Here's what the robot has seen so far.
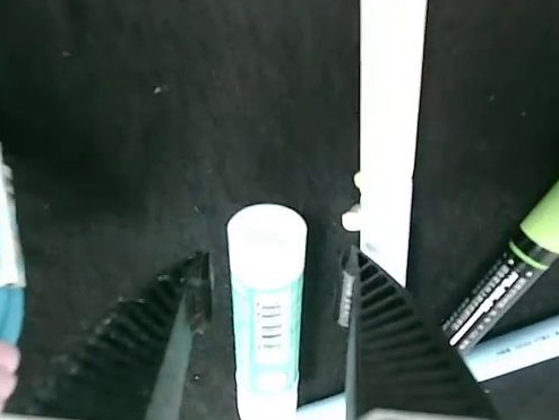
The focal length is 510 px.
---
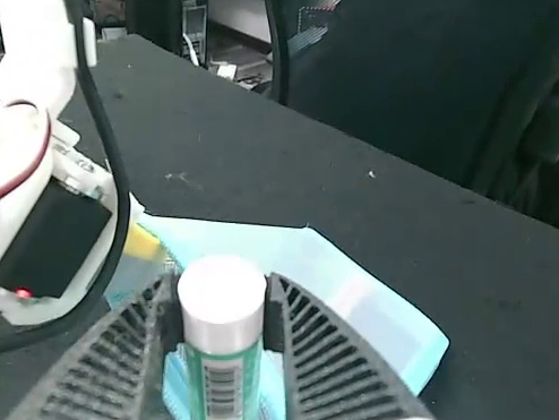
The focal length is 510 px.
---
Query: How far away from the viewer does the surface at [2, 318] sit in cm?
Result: 29.9
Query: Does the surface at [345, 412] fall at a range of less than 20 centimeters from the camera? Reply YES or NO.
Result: YES
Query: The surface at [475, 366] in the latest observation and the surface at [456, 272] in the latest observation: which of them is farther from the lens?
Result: surface at [456, 272] in the latest observation
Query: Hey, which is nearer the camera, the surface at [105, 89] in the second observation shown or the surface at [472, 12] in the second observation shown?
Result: surface at [105, 89] in the second observation shown
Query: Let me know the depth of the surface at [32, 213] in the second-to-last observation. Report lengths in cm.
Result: 14.0
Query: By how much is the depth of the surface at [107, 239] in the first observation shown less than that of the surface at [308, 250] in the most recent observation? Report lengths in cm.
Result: 21.2
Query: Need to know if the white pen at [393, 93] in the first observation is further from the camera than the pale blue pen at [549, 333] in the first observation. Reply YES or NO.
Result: NO
